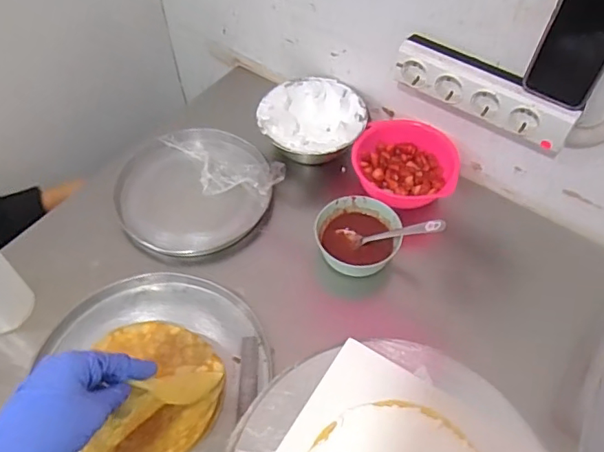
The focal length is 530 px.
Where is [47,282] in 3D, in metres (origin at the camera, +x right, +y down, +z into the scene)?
(-0.346, 0.077, 0.717)

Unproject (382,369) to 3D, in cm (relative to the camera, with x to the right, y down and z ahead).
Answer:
(7.7, 13.9, 50.9)

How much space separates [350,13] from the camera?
29.81 inches

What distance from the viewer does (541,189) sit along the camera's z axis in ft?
2.476

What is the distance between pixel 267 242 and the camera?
2.543 ft

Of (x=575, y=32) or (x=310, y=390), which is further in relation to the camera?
(x=575, y=32)

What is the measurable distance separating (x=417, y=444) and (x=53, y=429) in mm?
293

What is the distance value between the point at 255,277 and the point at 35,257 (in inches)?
12.21

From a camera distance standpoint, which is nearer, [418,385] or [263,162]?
[418,385]

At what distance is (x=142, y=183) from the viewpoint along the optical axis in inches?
31.90

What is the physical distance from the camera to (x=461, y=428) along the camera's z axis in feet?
1.574

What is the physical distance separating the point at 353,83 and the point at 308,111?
0.085m

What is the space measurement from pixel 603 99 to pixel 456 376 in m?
0.364

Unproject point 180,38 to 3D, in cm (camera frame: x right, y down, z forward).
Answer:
(-24.6, -37.9, 106.7)

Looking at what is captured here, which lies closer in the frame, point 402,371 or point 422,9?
point 402,371

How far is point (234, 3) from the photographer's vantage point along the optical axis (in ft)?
2.925

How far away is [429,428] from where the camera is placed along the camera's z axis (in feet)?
1.535

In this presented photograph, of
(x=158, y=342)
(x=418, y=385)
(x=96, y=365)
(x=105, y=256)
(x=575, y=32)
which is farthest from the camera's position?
(x=575, y=32)

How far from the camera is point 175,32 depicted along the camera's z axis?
105.7 cm

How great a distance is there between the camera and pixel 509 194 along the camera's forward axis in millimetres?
794

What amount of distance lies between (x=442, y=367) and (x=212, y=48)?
30.21 inches

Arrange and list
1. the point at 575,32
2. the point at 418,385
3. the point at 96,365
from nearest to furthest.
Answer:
the point at 96,365, the point at 418,385, the point at 575,32

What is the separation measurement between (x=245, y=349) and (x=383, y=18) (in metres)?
0.482
